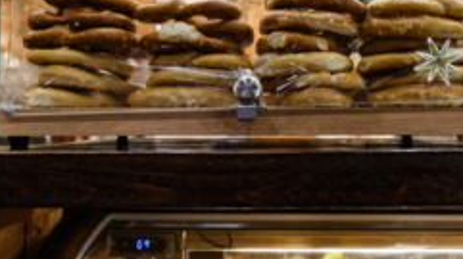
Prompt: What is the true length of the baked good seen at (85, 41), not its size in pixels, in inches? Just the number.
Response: 4

